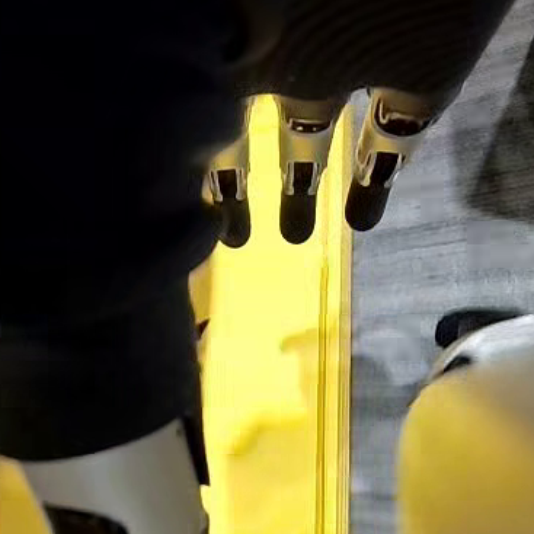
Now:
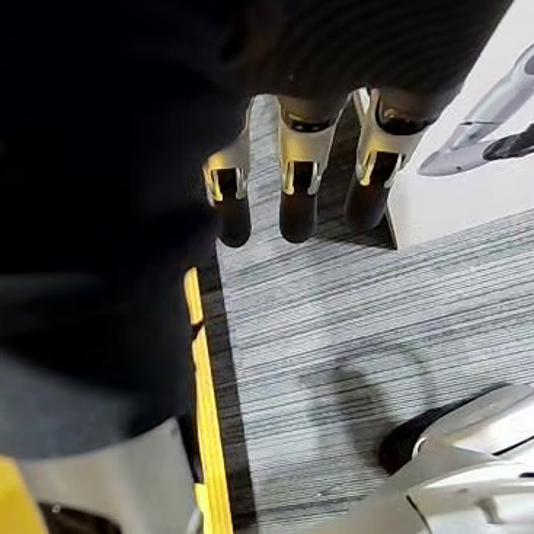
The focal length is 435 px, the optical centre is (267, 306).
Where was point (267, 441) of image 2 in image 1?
[376, 422]
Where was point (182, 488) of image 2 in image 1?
on the gripper
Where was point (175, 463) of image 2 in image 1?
on the gripper
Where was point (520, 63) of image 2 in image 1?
out of view
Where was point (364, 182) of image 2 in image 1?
on the gripper
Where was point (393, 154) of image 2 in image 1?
on the gripper
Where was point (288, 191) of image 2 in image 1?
on the gripper
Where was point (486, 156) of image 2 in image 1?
out of view
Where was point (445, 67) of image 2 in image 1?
on the gripper
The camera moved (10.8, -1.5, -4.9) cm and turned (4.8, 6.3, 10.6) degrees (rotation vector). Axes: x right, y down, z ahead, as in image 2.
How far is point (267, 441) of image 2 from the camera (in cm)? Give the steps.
In image 1: (376, 422)
Lens distortion: small
Corrected for the turn = (376, 422) rotated by (-4.8, -6.3, -10.6) degrees = (351, 441)
Shift in x = 351 - 267 = 84 px
Pixels from centre = 351 - 267 = 84 px
Depth = (focal length × move right - pixels from centre × move ahead) / shift = (435 × 10.8 - 84 × (-4.9)) / 84 = (4698 - (-411.6)) / 84 = 5109.6 / 84 = 60.8 cm
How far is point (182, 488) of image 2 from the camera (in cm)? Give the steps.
In image 1: it moves with the camera, so can't triangulate
Depth by eye ≈ 7.4 cm
